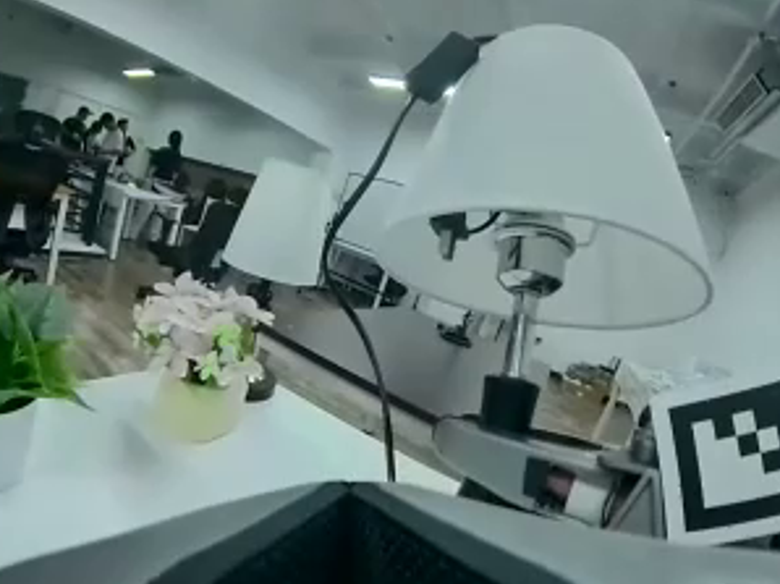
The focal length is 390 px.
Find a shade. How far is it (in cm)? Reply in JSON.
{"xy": [276, 234], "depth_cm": 56.2}
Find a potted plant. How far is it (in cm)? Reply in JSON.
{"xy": [200, 331], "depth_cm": 41.5}
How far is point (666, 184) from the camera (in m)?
0.152
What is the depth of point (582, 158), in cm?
15.5
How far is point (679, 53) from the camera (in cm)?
236.4
